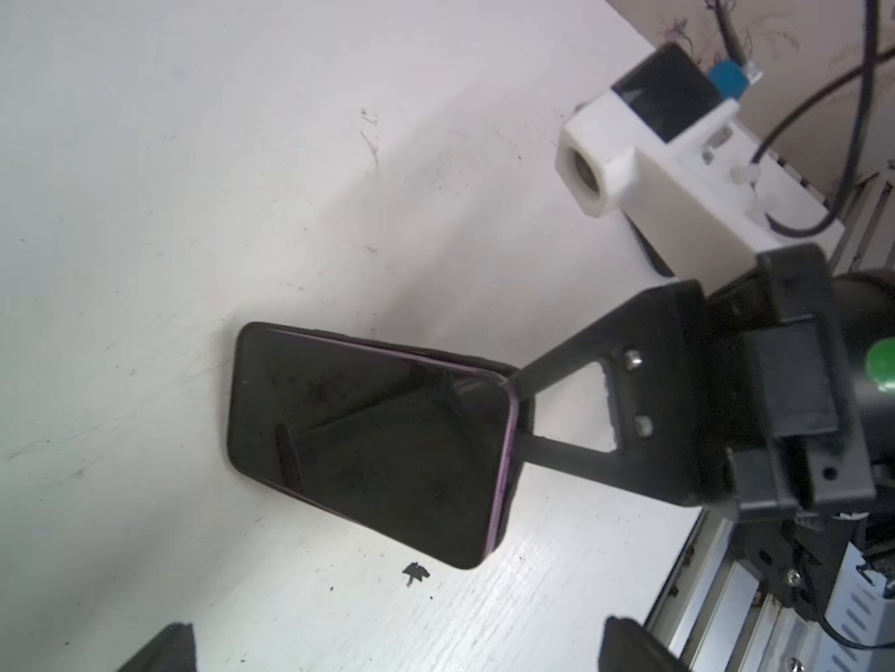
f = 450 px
What's the camera depth reading for the phone at pixel (375, 428)? Report lengths in cm.
Answer: About 18.5 centimeters.
From the jaws, how far left or right is the phone at pixel (375, 428)? Report lengths in cm.
Answer: 1.0 centimeters left.
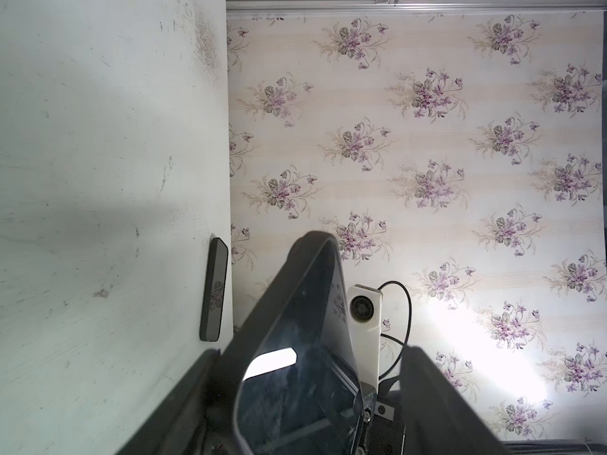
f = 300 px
What's the camera depth reading for the phone at pixel (218, 252)? Report lengths in cm.
Answer: About 50.8 centimeters.
From the jaws, how far left or right is the phone at pixel (218, 252)? Report lengths in cm.
Answer: 15.8 centimeters left.
